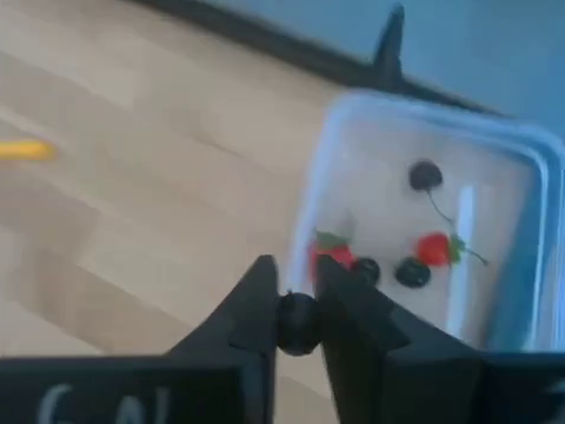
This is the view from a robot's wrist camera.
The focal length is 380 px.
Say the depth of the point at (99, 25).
0.356m.
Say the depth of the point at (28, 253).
0.303m.
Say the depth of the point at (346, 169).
0.328m.
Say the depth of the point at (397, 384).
0.058m.
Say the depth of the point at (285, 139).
0.333m.
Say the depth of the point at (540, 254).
0.271m.
